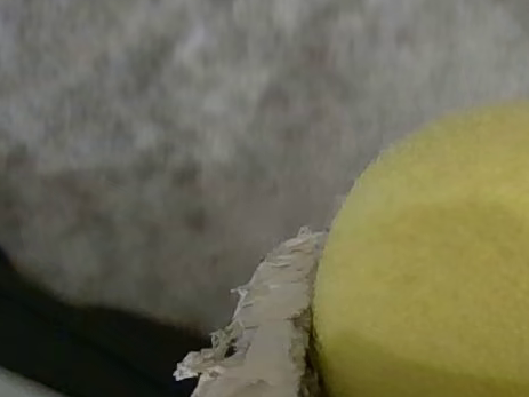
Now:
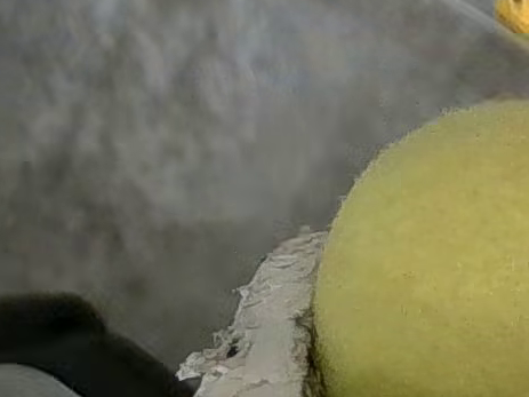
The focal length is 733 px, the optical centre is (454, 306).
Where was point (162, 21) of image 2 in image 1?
out of view
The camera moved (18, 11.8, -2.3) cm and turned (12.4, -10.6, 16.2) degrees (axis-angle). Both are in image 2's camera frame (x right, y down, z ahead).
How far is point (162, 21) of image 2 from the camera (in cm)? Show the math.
Same point in image 1: out of view, so can't triangulate
Estimated depth ≈ 57.1 cm
